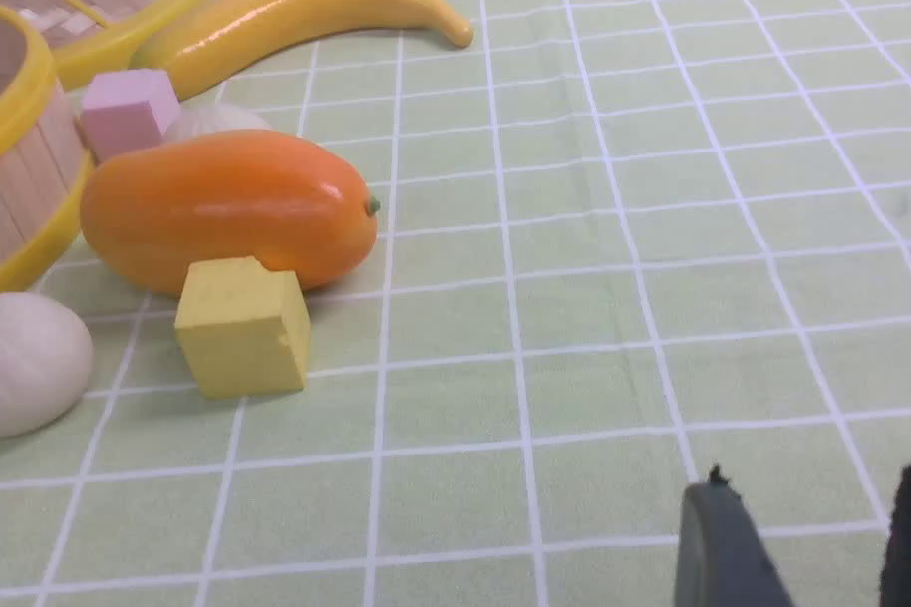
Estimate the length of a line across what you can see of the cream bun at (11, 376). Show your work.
Actual size ~ 4.8 cm
Endpoints: (7, 292), (14, 434)
Apparent size = sqrt((14 - 7)**2 + (434 - 292)**2) = 142 px
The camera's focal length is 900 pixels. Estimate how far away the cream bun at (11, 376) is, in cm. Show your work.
Depth = focal length * actual size / apparent size = 900 * 4.8 / 142 = 30.4 cm
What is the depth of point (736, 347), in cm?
30.2
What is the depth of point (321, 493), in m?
0.276
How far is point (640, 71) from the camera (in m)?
0.447
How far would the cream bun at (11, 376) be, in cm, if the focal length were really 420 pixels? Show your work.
Depth = focal length * actual size / apparent size = 420 * 4.8 / 142 = 14.2 cm
